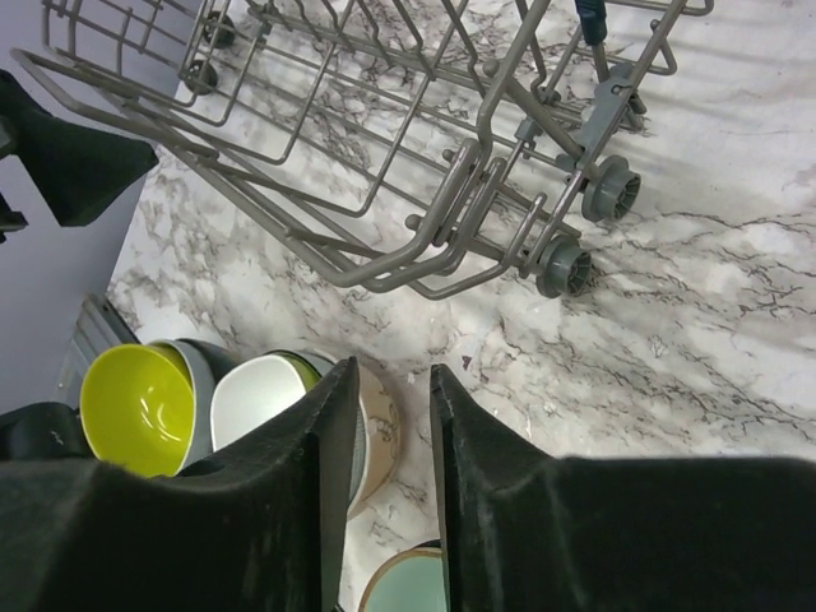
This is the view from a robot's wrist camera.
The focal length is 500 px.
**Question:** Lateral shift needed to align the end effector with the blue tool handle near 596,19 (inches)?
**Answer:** Just about 2.9 inches right.

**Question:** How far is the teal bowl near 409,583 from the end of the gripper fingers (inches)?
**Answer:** The teal bowl near 409,583 is 5.4 inches away.

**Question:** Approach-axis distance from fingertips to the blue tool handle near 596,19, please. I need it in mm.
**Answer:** 117 millimetres from the fingertips.

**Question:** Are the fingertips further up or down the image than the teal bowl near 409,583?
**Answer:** The fingertips are further up in the image.

